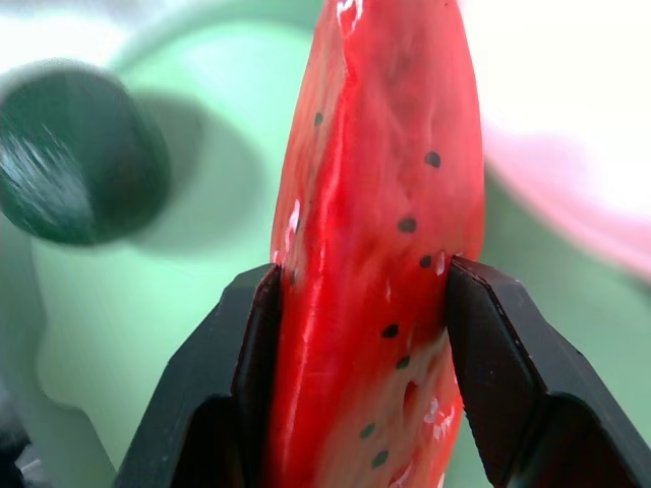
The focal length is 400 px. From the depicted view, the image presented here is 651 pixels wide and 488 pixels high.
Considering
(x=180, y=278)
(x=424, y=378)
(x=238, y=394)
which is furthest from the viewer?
(x=180, y=278)

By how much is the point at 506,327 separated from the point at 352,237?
31 millimetres

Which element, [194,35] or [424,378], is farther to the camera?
[194,35]

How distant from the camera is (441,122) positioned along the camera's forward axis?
83 mm

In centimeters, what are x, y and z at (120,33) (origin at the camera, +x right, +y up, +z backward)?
(-9.6, 10.2, -19.1)

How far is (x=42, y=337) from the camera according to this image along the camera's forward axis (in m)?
0.151

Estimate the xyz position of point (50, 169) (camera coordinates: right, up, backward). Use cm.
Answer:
(-8.0, 2.2, -11.8)

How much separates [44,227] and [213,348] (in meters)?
0.089

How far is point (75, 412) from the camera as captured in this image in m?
0.141

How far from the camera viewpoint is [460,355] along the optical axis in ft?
0.280

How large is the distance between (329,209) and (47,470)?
0.439 ft

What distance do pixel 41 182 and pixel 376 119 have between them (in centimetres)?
10.4

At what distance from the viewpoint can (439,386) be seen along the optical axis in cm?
9.8

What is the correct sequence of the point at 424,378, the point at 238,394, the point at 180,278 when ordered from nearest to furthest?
the point at 238,394 < the point at 424,378 < the point at 180,278

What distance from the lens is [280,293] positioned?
8.7 centimetres

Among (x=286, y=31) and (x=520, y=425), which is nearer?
(x=520, y=425)

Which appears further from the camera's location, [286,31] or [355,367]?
[286,31]

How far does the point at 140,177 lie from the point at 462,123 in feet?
0.314

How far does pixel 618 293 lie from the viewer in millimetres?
125

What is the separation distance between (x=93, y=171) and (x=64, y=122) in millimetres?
17

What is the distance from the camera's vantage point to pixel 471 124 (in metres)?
0.096

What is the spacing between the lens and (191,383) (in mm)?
60

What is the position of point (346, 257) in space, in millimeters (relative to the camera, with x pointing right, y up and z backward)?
(4, -2, -68)
